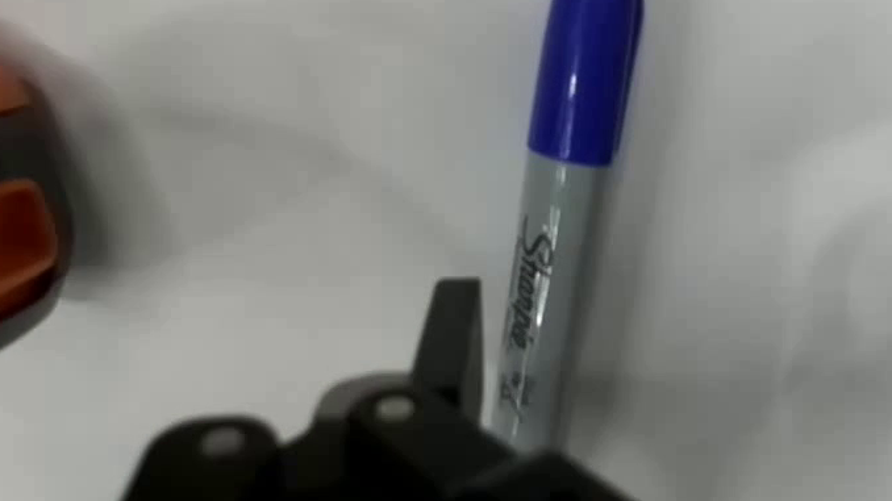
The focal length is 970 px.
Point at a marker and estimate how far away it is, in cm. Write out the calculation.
Pixel: (562, 182)
Opposite edges: (524, 178), (606, 193)
Size in pixels = sqrt((606 - 524)^2 + (193 - 178)^2) = 83 px
Physical size ≈ 1.8 cm
Depth = focal length * physical size / size in pixels = 970 * 1.8 / 83 = 21.0 cm
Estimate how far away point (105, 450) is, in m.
0.231
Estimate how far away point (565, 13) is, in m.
0.192
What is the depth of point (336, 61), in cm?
21.1
